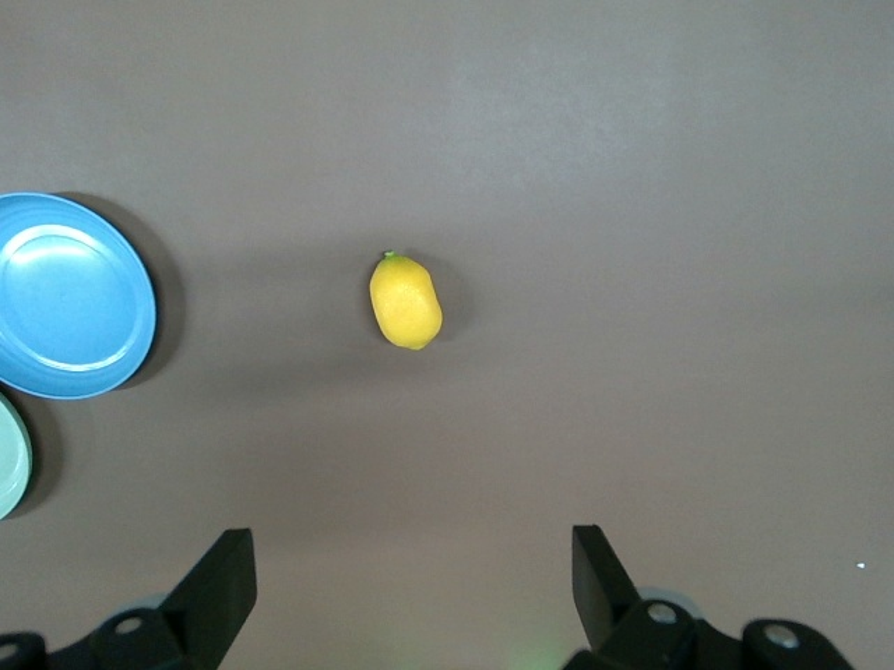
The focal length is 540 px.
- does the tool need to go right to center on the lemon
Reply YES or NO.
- NO
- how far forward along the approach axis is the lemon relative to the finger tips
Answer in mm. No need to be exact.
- 318 millimetres
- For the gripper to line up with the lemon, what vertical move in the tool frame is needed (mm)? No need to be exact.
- 65 millimetres up
